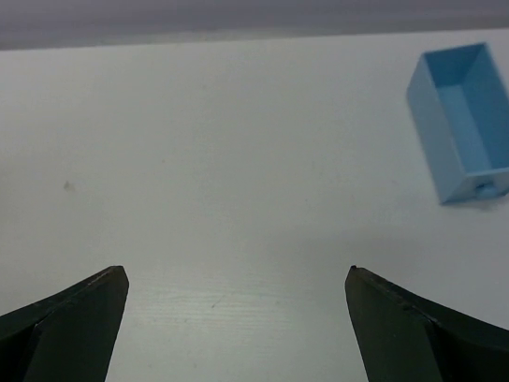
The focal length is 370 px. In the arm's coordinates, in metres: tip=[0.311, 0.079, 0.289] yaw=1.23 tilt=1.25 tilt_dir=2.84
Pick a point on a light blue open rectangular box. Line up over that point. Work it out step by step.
Light blue open rectangular box: pixel (471, 123)
Where the gripper would land: (268, 339)
Offset right in the image ≈ 0.258 m
Offset up in the image ≈ 0.248 m
Image right, in the arm's axes = (cos(yaw), sin(yaw)) = (cos(1.23), sin(1.23)) = (0.334, 0.942)
Image up, in the arm's axes = (-sin(yaw), cos(yaw)) = (-0.942, 0.334)
Move = offset right × image right + offset up × image up = 0.258 × (0.334, 0.942) + 0.248 × (-0.942, 0.334) = (-0.147, 0.326) m
Target = tip + move = (0.311, 0.079) + (-0.147, 0.326) = (0.164, 0.405) m
Distance to move = √((-0.147)² + 0.326²) = 0.358 m
Lined up before moving (within 0.02 m)? 0.358 ≥ 0.02, so no
